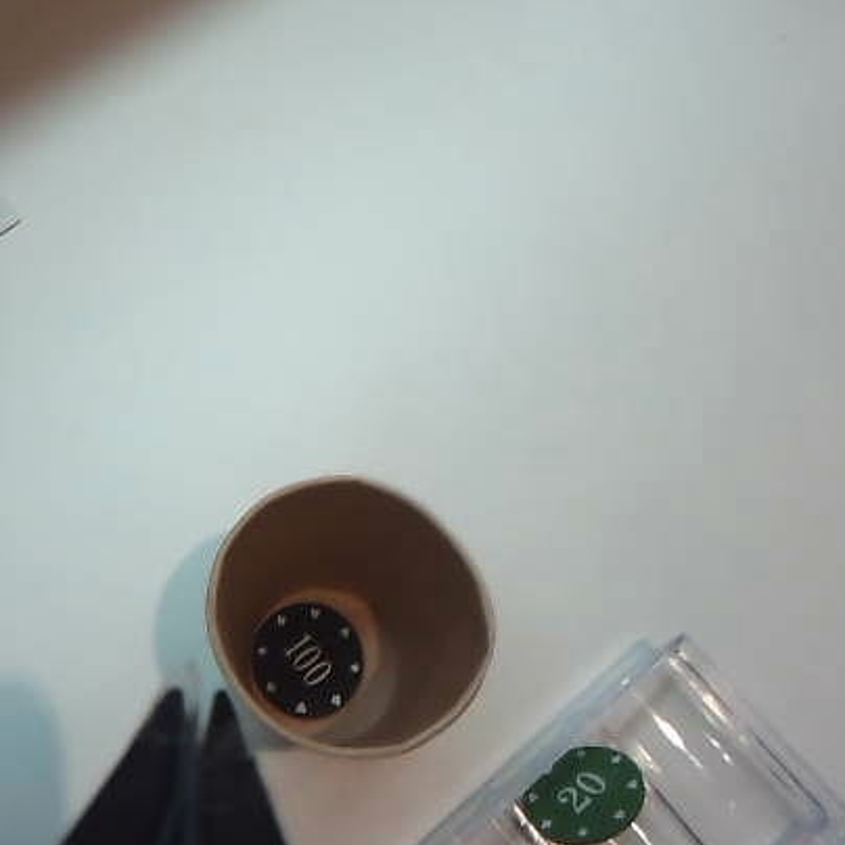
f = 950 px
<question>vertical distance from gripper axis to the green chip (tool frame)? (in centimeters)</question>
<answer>down 18.9cm</answer>
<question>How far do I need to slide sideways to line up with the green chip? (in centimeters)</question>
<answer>right 10.2cm</answer>
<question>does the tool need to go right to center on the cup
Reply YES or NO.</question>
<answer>YES</answer>
